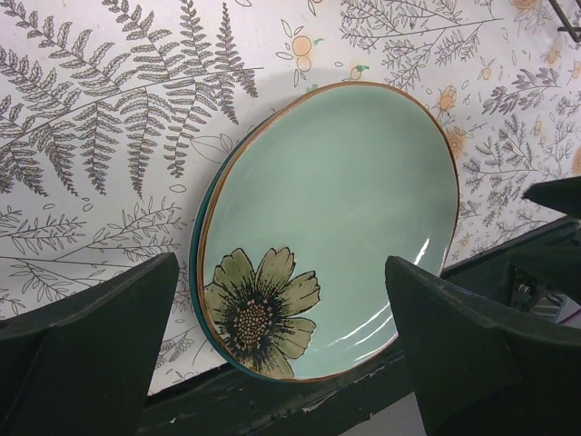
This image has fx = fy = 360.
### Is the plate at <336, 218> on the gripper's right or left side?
right

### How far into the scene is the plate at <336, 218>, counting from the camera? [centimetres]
23.6 centimetres

